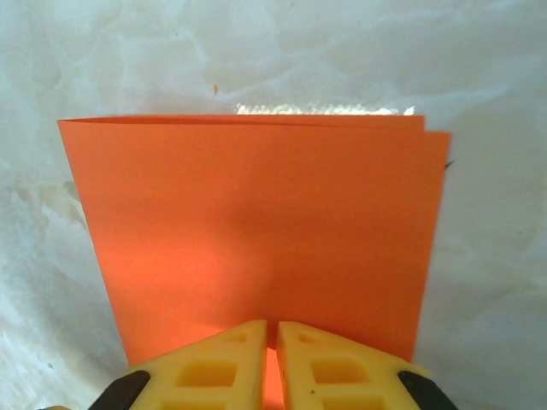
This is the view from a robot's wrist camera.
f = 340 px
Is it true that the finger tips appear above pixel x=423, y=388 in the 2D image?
yes
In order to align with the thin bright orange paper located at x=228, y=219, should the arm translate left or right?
left
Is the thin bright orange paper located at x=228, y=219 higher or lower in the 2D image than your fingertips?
higher
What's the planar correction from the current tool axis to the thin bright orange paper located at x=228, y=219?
left: 1.2 centimeters, up: 3.3 centimeters
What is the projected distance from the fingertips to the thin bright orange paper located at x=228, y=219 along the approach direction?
0.6 centimeters
